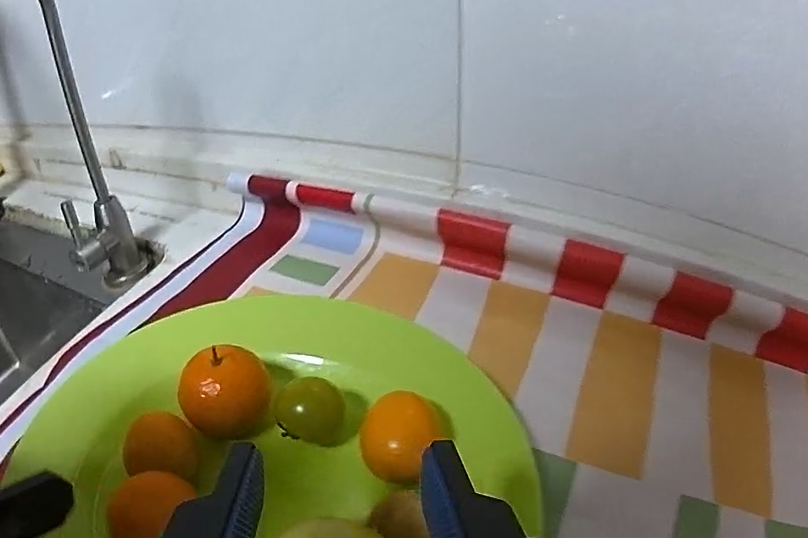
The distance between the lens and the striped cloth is 22 centimetres.
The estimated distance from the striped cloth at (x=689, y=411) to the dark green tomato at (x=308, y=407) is 19 centimetres.
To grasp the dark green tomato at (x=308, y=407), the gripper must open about 3 centimetres.
